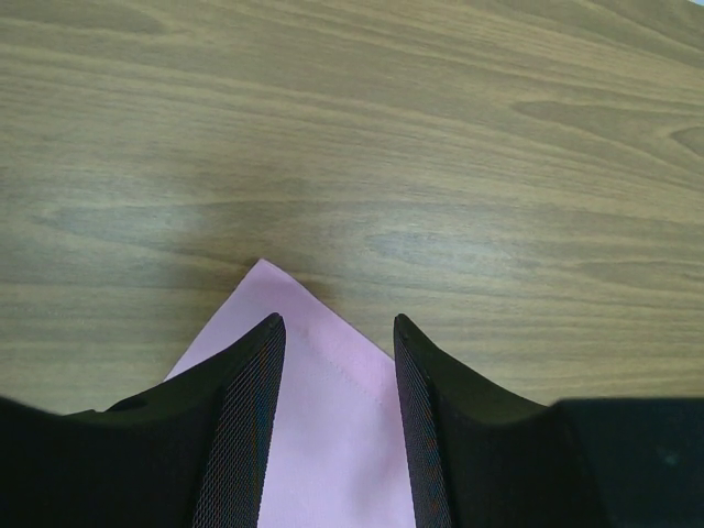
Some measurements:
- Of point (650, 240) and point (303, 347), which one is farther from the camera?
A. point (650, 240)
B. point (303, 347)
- A. point (650, 240)
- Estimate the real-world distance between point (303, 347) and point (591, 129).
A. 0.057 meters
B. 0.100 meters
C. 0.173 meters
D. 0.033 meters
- C. 0.173 meters
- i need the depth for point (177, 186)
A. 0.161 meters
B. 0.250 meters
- A. 0.161 meters
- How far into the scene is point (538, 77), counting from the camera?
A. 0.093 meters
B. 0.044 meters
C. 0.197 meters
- C. 0.197 meters
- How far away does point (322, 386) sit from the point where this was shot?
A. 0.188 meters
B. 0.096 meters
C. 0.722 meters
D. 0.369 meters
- A. 0.188 meters
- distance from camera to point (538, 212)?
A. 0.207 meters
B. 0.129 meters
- A. 0.207 meters
